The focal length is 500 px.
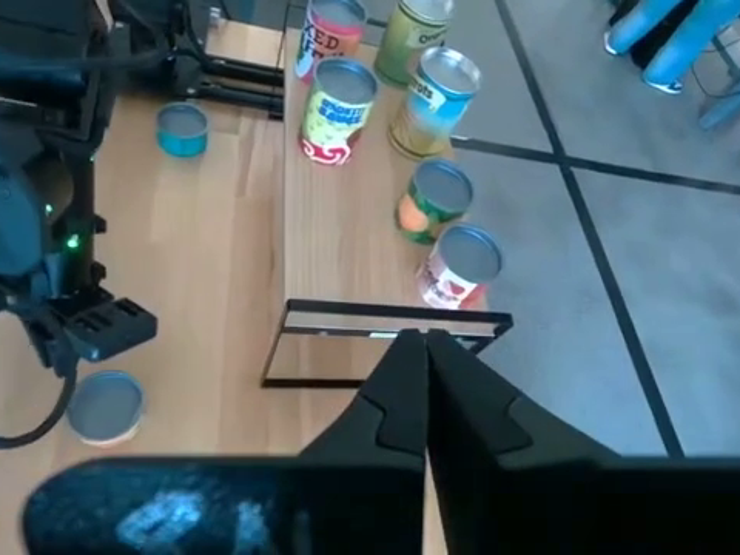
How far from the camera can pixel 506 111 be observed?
244.6 cm

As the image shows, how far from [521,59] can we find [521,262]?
1450 mm

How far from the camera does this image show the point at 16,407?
44.7cm

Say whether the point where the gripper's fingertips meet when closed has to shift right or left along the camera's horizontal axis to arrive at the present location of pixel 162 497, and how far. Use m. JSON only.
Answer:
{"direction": "left", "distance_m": 0.024}

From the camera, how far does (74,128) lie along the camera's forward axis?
0.302 meters

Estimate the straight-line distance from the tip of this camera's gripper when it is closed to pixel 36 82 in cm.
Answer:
31.2

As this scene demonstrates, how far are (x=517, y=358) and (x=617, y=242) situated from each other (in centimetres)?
87.1

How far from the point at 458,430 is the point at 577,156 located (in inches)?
103.71

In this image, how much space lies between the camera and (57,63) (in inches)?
11.34

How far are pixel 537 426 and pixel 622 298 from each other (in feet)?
7.182

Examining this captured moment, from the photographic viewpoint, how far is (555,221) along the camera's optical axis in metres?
2.130

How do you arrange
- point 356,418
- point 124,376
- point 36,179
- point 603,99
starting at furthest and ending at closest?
point 603,99, point 124,376, point 36,179, point 356,418

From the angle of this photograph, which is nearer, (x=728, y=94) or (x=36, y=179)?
(x=36, y=179)

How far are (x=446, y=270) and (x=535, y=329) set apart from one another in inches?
58.13

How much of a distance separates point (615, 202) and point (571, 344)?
90.2cm

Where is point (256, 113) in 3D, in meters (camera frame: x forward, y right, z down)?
(0.724, -0.167, -0.241)

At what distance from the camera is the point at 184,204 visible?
610mm

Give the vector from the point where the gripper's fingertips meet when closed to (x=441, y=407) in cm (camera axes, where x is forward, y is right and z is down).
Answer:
(-2.4, 0.2, 0.5)

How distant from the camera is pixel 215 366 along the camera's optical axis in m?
0.522

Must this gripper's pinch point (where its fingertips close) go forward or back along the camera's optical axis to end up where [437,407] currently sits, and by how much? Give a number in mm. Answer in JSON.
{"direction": "back", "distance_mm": 23}

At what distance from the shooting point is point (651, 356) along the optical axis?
1.890 meters

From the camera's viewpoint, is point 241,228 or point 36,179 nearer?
point 36,179

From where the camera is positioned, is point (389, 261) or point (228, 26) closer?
point (389, 261)

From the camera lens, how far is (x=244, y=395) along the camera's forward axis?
0.516 m

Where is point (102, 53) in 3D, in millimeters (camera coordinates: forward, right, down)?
(308, -169, -142)

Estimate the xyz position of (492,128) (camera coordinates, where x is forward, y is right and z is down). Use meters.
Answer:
(2.334, 0.580, -0.705)

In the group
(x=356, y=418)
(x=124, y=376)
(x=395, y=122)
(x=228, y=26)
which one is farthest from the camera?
(x=228, y=26)
